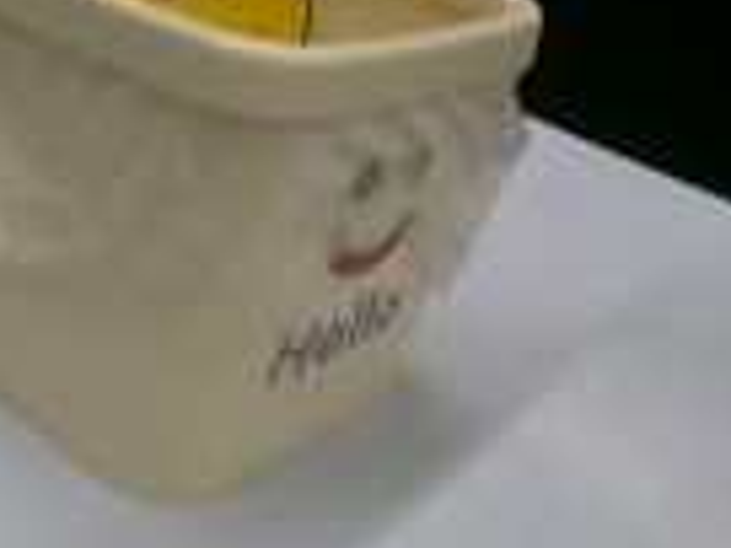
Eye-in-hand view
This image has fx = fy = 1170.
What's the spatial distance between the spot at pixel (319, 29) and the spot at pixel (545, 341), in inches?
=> 6.4 in
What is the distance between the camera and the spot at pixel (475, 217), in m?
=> 0.390 m
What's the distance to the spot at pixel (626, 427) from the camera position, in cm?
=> 46.0 cm
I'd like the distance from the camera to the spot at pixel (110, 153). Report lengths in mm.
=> 303 mm
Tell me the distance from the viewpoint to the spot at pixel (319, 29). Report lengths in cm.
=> 44.2 cm
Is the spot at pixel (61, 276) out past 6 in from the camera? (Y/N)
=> Y
